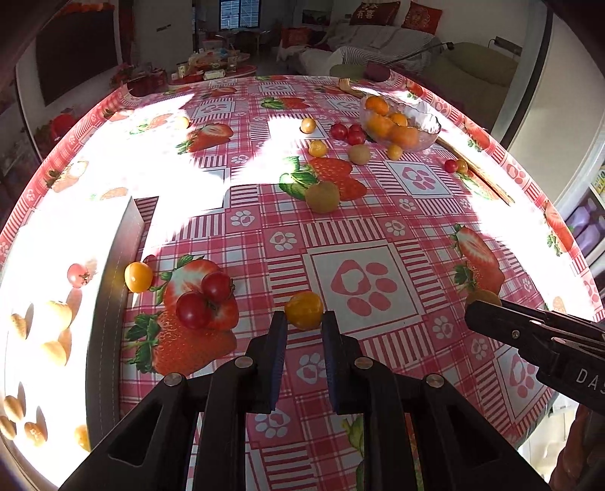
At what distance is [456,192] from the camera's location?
0.24 metres

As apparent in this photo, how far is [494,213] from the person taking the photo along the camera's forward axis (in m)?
0.23

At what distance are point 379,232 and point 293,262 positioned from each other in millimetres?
78

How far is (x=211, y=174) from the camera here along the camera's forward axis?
0.21m

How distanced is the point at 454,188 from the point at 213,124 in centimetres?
34.2

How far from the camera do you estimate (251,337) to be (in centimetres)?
13.0

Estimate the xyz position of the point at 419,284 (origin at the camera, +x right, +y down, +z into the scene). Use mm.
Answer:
(86, 20, 160)

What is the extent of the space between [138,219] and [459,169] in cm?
39.0

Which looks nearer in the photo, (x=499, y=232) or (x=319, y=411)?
(x=319, y=411)

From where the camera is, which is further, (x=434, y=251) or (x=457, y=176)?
(x=457, y=176)

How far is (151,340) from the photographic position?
0.12 m

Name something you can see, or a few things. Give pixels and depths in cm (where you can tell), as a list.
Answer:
- kiwi (322, 196): 17.6 cm
- yellow cherry tomato (303, 310): 11.4 cm
- glass bowl (427, 132)

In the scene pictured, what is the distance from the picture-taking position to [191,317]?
0.383 ft

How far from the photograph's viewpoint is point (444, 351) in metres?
0.13

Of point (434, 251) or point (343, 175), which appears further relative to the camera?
point (343, 175)

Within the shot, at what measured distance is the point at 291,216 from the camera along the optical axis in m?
0.19

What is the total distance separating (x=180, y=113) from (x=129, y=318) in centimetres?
37.7

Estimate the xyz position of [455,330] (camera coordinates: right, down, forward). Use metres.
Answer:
(0.110, 0.053, 0.139)
